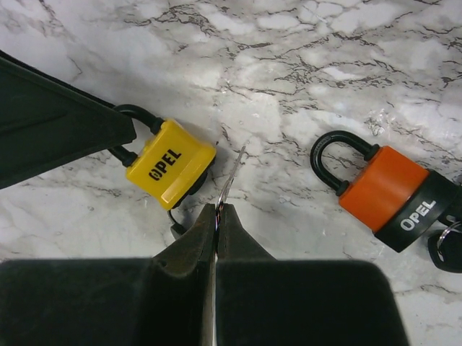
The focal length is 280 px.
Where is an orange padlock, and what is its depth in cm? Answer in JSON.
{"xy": [397, 197], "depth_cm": 14.6}
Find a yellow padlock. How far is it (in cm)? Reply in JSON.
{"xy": [169, 169], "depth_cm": 17.1}
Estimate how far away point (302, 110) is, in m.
0.174
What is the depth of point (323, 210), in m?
0.179
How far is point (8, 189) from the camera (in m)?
0.248
